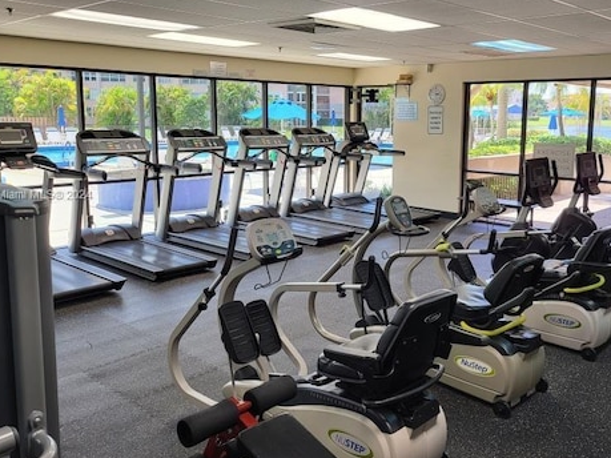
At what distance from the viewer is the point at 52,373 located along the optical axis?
6.92 ft

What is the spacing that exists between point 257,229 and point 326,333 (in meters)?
1.15

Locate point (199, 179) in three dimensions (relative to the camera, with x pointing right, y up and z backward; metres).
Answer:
(-1.76, 0.84, -9.65)

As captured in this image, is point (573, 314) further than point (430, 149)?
No

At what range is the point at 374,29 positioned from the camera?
5555mm

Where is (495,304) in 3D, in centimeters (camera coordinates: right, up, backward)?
(113, -44, -335)

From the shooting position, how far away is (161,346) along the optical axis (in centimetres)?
437

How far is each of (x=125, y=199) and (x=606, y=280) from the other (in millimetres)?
7687

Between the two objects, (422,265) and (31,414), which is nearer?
(31,414)

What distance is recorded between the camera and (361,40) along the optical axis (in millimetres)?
6361

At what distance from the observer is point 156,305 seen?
5.29 metres

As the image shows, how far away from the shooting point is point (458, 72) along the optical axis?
28.7ft

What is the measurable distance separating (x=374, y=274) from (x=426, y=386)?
3.97 ft

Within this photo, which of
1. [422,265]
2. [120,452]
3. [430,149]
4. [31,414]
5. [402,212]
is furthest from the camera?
[430,149]

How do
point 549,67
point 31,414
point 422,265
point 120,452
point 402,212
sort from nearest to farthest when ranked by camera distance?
point 31,414
point 120,452
point 402,212
point 422,265
point 549,67

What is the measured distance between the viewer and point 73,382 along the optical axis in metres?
3.84

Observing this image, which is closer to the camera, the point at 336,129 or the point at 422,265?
the point at 422,265

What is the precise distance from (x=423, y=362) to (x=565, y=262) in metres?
2.46

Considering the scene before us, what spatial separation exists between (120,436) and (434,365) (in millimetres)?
1716

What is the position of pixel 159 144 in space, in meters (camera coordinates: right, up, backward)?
(-2.04, 1.19, -8.11)

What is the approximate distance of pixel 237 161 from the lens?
747 centimetres

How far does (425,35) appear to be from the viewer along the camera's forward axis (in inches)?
231

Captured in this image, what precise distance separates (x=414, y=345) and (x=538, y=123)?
22.4 ft
